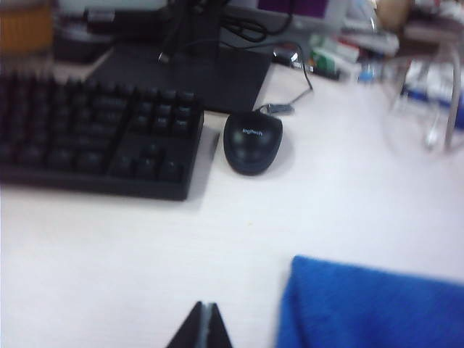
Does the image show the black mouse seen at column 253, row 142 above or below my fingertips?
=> above
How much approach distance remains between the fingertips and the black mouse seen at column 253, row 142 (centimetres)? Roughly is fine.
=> 23 centimetres
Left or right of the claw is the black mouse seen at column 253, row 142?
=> right
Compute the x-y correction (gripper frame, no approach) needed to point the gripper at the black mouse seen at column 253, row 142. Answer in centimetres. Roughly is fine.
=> 2 centimetres right and 5 centimetres down
